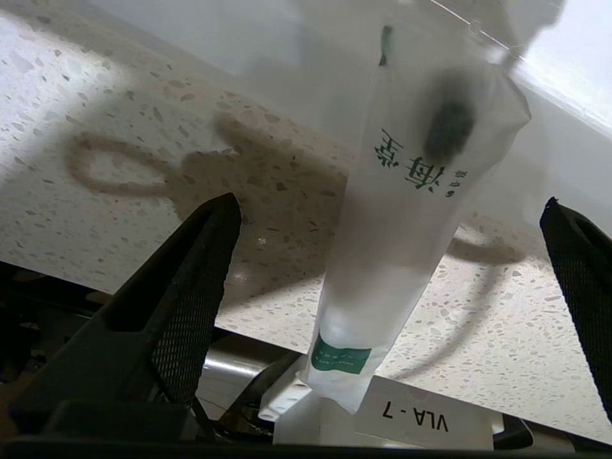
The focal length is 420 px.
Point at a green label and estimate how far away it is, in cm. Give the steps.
Pixel: (345, 361)
Endpoints: (313, 351), (363, 365)
Size in pixels = √((363 - 313)² + (365 - 351)²) = 52 px
Physical size ≈ 2.4 cm
Depth = focal length × physical size / size in pixels = 420 × 2.4 / 52 = 19.4 cm
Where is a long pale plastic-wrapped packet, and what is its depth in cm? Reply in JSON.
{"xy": [447, 113], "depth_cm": 9.3}
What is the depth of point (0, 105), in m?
0.12
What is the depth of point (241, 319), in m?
0.20
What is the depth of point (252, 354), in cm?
30.0
